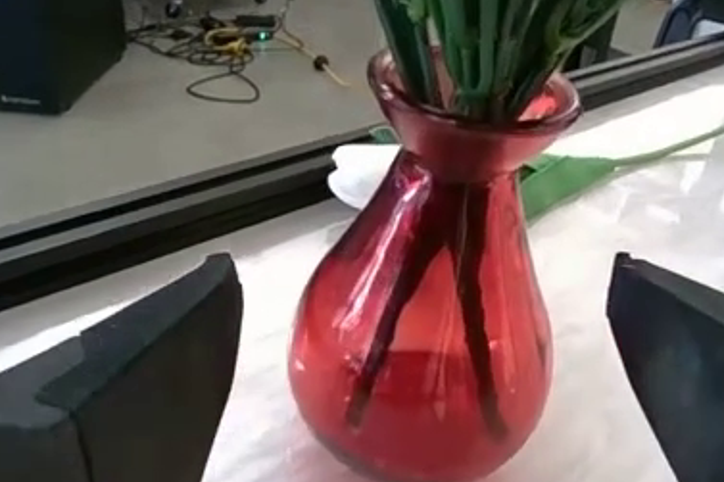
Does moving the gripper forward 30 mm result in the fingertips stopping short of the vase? Nope.
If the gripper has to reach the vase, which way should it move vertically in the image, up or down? Down.
